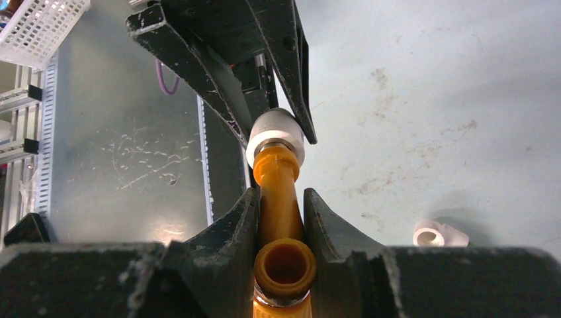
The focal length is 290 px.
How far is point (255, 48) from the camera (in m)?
0.204
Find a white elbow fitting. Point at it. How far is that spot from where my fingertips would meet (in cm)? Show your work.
Where the fingertips would meet: pixel (281, 193), depth ≈ 14.9 cm
White elbow fitting: pixel (435, 234), depth ≈ 33.8 cm
Forward = object depth - fingertip depth = 33.8 - 14.9 = 18.9 cm
Right of the fingertips ≈ 18.3 cm
Down from the fingertips ≈ 7.2 cm
Total distance = sqrt(forward^2 + right^2 + down^2) = sqrt(18.9^2 + 18.3^2 + 7.2^2) = 27.3 cm
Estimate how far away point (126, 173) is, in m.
0.517
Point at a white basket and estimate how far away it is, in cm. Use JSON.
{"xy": [43, 20], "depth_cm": 57.5}
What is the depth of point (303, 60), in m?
0.211
